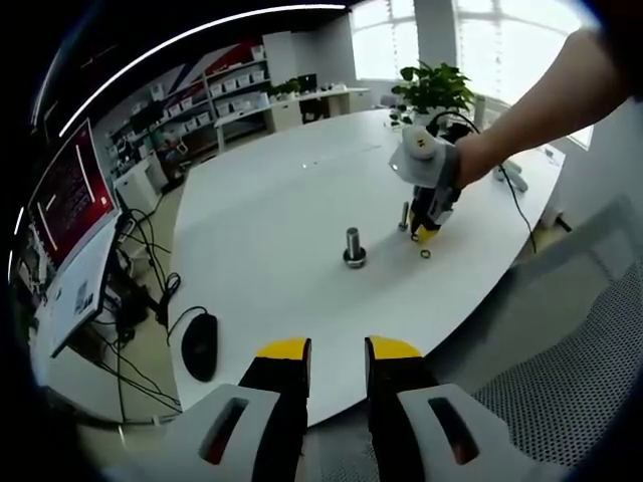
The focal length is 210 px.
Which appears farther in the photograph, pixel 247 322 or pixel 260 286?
pixel 260 286

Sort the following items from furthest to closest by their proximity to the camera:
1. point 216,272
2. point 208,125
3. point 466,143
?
point 208,125
point 216,272
point 466,143

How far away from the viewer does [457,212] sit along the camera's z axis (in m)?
0.41

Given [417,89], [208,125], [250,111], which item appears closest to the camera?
[417,89]

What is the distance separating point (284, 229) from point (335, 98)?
3.34 meters

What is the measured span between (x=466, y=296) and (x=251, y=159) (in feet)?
2.85

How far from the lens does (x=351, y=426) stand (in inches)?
7.33

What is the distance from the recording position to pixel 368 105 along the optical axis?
9.199ft

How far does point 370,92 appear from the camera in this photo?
8.784 feet

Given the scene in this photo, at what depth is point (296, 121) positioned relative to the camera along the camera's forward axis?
2544mm

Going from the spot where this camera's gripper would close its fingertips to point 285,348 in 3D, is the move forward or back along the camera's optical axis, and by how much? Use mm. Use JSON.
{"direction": "back", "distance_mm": 34}

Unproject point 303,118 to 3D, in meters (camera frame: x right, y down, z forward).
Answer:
(-0.470, -2.007, 2.948)

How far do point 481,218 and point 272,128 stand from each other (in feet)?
10.20

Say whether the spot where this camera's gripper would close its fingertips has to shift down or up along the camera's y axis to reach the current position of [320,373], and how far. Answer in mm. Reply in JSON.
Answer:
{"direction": "down", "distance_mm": 112}

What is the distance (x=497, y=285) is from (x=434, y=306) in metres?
0.14

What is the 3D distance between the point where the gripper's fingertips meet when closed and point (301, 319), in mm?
183

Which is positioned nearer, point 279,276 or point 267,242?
point 279,276

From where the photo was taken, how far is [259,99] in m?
2.46

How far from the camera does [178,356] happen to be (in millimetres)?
252

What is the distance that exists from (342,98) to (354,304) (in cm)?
341.2

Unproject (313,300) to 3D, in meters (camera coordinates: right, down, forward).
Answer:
(-0.029, 0.084, 0.313)

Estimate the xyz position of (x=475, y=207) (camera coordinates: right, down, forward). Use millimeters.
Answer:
(336, -89, 417)

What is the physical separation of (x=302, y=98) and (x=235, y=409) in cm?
322.9

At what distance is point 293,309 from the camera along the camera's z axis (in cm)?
30.6

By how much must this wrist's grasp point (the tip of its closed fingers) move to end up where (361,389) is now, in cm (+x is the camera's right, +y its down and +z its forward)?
(3.6, 12.5, 9.1)

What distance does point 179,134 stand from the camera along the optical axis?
3418mm

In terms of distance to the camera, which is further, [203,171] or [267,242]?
[203,171]
